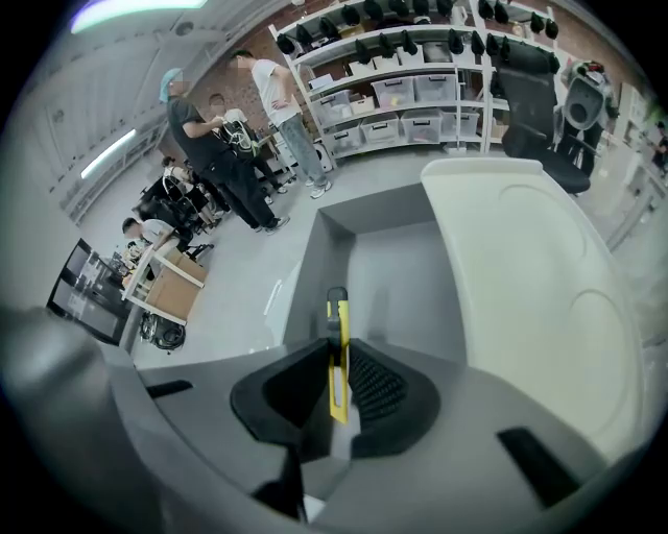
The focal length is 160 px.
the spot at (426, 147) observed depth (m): 1.65
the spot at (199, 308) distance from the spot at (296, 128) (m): 2.11
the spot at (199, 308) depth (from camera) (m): 1.37
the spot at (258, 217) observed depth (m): 1.41
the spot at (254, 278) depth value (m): 1.30
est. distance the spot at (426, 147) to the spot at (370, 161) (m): 0.80
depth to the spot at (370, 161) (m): 1.83
